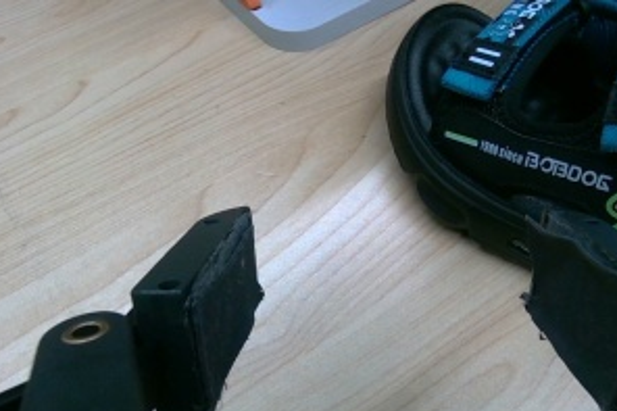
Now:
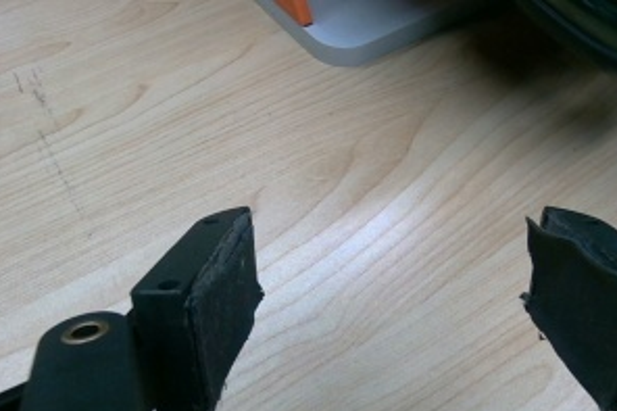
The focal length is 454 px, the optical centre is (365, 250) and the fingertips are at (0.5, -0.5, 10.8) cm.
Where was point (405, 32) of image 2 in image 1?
[361, 11]
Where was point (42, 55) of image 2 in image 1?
out of view
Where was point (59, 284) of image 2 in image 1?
out of view
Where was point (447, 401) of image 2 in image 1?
[400, 408]
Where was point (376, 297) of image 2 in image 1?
[325, 300]
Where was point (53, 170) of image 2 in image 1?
out of view
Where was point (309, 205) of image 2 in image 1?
[258, 202]
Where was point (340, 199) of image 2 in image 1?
[291, 194]
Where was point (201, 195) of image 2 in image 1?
[143, 197]
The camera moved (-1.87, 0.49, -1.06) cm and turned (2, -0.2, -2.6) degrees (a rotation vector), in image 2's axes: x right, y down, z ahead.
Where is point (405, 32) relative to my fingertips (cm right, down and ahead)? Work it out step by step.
In image 1: (361, 11)
Lens distortion: small
With the camera's turn undone = (361, 11) rotated by (-2, 0.2, 2.6) degrees = (373, 31)
Disparity in x = 373 - 405 = -32 px
Pixels from centre = 373 - 365 = 8 px
Depth = (focal length · move right - pixels from centre · move ahead) / disparity = (454 · (-1.87) - 8 · (-1.06)) / (-32) = (-848.98 - (-8.48)) / (-32) = -840.5 / (-32) = 26.3 cm
Right of the camera = (x - centre x) · depth / focal length = (405 - 365) · 26.3 / 454 = 2.3 cm
Down from the camera = (y - centre y) · depth / focal length = (32 - 250) · 26.3 / 454 = -12.6 cm
From the fingertips = (right, down, depth) - fingertips = (2.3, -12.6, 26.3) - (0.5, -0.5, 10.8) = (1.8, -12.1, 15.5) cm
Would closing now pinch that exact spot? no
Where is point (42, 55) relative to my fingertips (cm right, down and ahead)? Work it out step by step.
In image 1: out of view, so can't triangulate
Estimated depth ≈ 24.7 cm
Right of the camera ≈ -17.7 cm
Down from the camera ≈ -10.8 cm
From the fingertips = (right, down, depth) - fingertips = (-17.7, -10.8, 24.7) - (0.5, -0.5, 10.8) = (-18.2, -10.3, 13.9) cm
Would closing now pinch that exact spot? no
